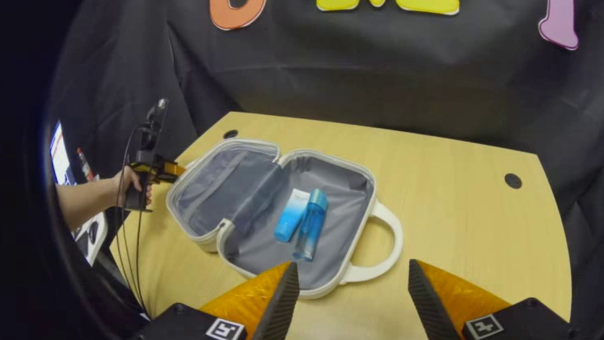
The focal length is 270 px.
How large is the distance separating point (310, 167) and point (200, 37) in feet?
2.637

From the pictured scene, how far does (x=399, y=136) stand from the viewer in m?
0.674

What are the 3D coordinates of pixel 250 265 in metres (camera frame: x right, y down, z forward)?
(-0.097, 0.188, 0.411)

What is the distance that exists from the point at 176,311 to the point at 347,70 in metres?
0.717

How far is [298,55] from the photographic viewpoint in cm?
71.1

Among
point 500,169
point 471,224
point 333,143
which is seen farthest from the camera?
point 333,143

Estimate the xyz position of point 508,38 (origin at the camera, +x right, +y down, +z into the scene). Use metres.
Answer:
(0.456, -0.345, 0.361)

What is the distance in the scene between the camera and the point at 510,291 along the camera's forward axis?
282 mm

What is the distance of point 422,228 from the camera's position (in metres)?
0.439

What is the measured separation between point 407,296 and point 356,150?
433 mm

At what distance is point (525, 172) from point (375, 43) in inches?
22.07

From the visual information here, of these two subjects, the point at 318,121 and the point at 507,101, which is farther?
the point at 318,121

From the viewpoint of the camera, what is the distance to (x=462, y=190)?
48.3cm

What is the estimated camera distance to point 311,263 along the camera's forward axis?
40.5 centimetres

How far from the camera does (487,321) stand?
60 mm

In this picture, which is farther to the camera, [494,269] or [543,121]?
[543,121]

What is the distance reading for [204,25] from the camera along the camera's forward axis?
2.659 feet
